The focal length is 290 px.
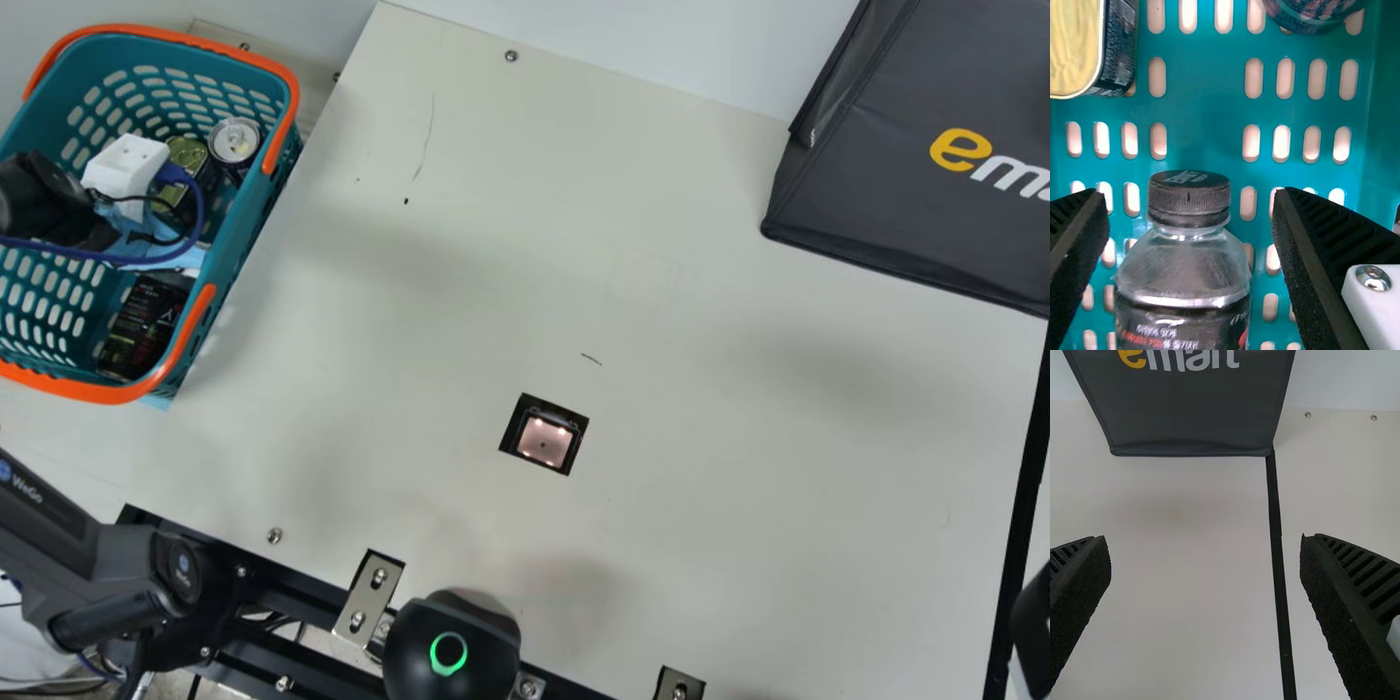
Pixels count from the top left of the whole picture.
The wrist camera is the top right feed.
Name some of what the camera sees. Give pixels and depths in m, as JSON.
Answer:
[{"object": "coffee bottle", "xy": [1185, 280], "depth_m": 0.119}]

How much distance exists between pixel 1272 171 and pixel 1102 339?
0.171 metres

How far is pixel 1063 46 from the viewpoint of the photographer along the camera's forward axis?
0.371 ft

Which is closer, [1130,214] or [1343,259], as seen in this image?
[1343,259]

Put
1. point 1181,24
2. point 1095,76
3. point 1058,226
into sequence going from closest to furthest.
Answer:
point 1058,226 → point 1095,76 → point 1181,24

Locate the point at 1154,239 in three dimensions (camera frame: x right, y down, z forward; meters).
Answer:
(-0.033, 0.030, 0.131)

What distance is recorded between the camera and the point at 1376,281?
0.218 ft

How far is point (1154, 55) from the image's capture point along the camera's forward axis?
0.521 ft

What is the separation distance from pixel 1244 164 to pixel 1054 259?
0.118 meters

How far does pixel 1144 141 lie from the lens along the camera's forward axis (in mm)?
170

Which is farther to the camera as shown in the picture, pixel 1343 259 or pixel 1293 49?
pixel 1293 49

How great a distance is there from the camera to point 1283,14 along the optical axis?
13.9cm

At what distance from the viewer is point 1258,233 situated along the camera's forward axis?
0.601ft

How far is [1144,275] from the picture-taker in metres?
0.122

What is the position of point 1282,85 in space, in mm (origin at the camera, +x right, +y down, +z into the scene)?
(33, -52, 164)

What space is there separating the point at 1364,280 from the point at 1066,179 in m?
0.172

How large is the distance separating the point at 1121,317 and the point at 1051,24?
0.127 metres

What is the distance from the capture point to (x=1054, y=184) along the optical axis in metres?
0.173
